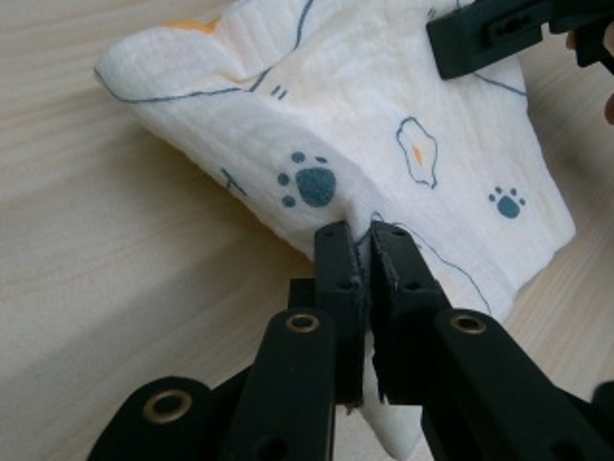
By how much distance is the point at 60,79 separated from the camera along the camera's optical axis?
15.1 cm

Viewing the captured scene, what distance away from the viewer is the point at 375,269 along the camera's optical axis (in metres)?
0.093

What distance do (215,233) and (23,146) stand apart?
0.066 meters

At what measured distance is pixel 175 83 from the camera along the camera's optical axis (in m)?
0.101

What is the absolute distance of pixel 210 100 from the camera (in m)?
0.102

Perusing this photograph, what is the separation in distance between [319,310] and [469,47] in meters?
0.138

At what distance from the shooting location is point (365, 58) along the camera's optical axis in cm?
16.0

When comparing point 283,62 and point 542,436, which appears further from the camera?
point 283,62

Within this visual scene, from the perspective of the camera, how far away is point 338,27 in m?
0.147

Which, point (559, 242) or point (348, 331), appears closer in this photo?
point (348, 331)

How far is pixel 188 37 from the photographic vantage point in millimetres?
105

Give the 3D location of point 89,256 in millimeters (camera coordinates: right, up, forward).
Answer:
(-66, -8, 129)

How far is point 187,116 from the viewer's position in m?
0.100

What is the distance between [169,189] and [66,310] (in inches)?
1.97

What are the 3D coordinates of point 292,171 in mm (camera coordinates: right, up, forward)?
(-3, 14, 100)

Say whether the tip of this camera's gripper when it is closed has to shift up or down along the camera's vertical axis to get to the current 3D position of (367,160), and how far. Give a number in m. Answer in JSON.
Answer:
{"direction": "up", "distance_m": 0.034}

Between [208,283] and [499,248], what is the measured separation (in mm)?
120

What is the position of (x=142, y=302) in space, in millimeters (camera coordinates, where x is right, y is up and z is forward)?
(-50, -22, 128)

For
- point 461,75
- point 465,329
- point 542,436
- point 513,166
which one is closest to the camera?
point 542,436

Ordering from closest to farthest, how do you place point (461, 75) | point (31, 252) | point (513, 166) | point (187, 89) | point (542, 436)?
point (542, 436)
point (187, 89)
point (31, 252)
point (461, 75)
point (513, 166)

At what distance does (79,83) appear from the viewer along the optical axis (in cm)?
15.3

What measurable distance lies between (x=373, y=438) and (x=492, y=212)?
0.348 ft

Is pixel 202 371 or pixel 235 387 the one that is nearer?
pixel 235 387

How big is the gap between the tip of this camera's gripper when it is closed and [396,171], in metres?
0.061

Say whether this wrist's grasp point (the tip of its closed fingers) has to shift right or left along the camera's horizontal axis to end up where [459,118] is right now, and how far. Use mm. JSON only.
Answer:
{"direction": "right", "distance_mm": 53}

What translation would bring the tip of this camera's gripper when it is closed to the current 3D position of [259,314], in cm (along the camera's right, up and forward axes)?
(-2.9, -2.0, 2.6)

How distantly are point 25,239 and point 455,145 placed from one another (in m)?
0.161
